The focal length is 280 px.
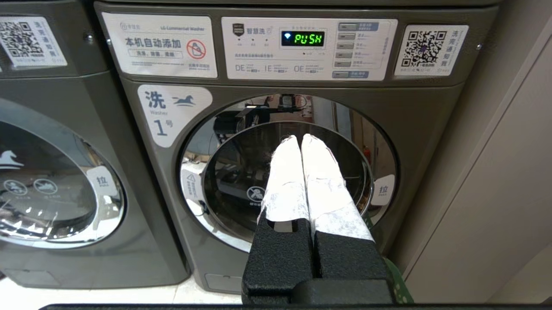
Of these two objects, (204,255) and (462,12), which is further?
(204,255)

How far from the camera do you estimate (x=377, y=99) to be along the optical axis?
52.9cm

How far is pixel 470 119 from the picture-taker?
586 millimetres

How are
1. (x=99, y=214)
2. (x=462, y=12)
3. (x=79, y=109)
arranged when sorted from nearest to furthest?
(x=462, y=12) < (x=79, y=109) < (x=99, y=214)

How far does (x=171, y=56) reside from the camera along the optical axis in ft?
1.625

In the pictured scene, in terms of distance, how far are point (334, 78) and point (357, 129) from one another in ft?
0.440

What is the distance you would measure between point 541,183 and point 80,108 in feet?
3.427

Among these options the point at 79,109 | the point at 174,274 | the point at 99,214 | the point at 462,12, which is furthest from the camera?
the point at 174,274

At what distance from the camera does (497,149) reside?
588mm

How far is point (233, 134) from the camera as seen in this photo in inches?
23.66

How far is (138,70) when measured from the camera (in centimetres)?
52.0

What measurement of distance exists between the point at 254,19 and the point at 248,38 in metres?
0.033

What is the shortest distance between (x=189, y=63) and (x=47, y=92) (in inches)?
12.64

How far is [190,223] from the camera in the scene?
0.807m

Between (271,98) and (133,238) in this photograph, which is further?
(133,238)

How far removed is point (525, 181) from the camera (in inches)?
24.96

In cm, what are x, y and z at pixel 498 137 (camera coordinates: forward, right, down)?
(56.8, 46.4, -3.6)

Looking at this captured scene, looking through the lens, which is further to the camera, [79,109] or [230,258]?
[230,258]

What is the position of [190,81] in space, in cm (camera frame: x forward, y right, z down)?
(52.3, -15.5, -13.6)

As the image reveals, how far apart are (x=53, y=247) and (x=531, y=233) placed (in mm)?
1396

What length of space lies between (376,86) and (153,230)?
29.92 inches

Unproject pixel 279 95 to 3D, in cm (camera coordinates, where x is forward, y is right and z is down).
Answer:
(53.2, 1.0, -11.2)

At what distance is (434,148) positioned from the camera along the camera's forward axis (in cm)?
63.2
